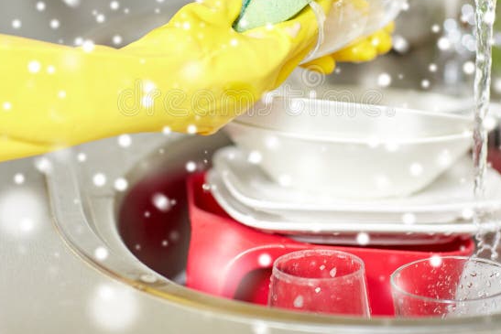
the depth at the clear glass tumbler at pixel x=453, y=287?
Its depth is about 808 millimeters.
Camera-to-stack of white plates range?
Around 897 millimeters.
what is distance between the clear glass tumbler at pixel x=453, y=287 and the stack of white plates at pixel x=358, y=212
It comes to 111 millimeters.
